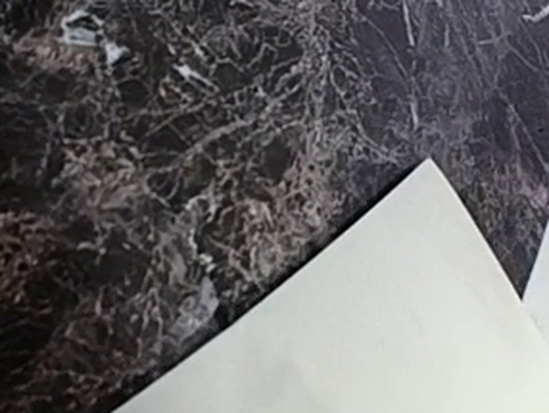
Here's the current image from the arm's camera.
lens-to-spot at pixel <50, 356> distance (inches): 4.6
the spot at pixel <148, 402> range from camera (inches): 5.0
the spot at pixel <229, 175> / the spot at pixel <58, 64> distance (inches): 2.0
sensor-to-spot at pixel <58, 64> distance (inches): 5.4
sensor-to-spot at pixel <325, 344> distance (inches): 6.5
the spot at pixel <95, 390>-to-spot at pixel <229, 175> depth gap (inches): 1.6
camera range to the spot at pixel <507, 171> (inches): 10.8
